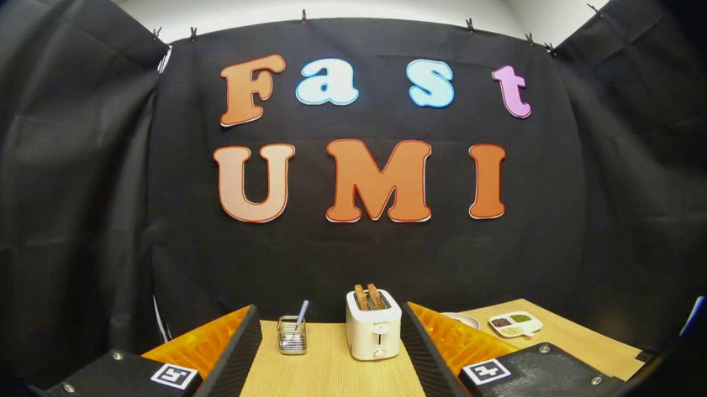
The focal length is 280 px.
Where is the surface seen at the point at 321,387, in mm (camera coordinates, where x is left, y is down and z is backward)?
(57, 470, -459)

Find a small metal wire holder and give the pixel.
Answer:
[292,335]

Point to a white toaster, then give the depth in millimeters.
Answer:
(373, 325), 563 millimeters

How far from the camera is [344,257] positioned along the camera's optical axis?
88.4cm

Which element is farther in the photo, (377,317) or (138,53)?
(138,53)

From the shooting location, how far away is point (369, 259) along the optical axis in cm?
88.9

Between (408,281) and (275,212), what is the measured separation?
52.6 cm

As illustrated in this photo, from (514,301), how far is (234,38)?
172.4 centimetres

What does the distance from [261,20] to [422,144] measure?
104.9 cm

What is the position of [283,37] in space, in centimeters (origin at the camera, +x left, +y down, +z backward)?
(28.2, -79.2, -95.9)

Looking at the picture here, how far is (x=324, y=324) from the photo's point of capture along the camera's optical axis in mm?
777

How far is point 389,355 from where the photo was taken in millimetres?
569

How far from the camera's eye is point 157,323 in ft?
2.468

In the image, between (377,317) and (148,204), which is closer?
(377,317)

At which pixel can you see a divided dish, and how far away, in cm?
(516,325), 65.1 cm

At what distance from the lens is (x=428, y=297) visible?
2.936 feet

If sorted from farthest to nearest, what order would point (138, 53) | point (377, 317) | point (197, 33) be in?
1. point (197, 33)
2. point (138, 53)
3. point (377, 317)

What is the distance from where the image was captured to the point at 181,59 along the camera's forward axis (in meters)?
0.921

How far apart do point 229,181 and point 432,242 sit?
0.739m

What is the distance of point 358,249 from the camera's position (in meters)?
0.888
